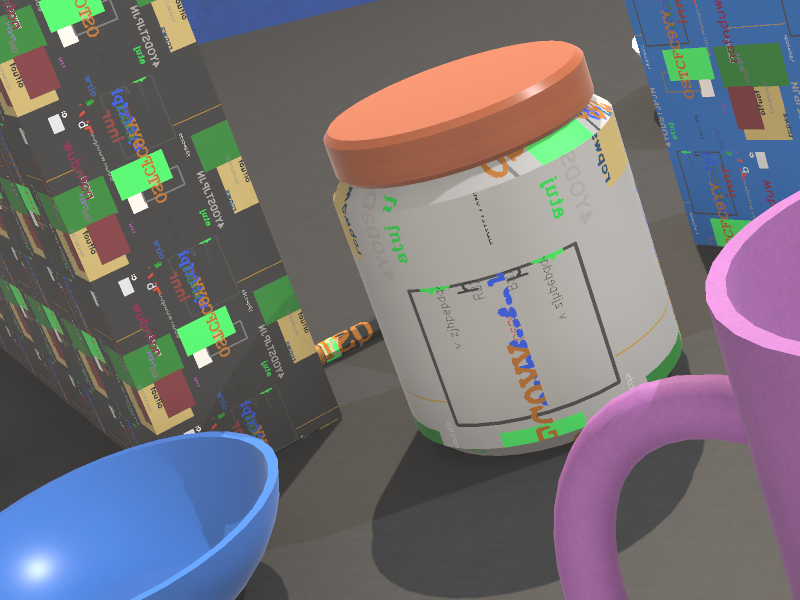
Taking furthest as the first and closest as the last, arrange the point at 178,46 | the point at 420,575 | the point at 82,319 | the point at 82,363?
the point at 82,363 → the point at 82,319 → the point at 178,46 → the point at 420,575

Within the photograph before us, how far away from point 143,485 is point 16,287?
0.560ft

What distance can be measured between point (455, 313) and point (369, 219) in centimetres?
3.6

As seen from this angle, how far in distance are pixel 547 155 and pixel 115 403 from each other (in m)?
0.195

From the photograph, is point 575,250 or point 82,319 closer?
point 575,250

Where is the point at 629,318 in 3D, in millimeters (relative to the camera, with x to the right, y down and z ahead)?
(66, 5, 437)

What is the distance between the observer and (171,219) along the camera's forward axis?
48.0cm

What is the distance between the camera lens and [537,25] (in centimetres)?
102.5

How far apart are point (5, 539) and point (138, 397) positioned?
6.3 cm

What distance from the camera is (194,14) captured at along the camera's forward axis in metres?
4.073

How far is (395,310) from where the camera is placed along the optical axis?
1.451ft

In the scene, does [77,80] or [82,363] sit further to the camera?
[82,363]

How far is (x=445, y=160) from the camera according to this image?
41.4 centimetres

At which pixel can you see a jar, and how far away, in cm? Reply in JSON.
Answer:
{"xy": [503, 247], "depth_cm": 41.8}

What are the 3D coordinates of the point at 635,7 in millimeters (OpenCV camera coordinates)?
(81, -101, 522)

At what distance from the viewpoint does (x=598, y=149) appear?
0.427 m

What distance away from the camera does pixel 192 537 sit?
1.493 feet

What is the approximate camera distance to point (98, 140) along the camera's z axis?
46.5 centimetres
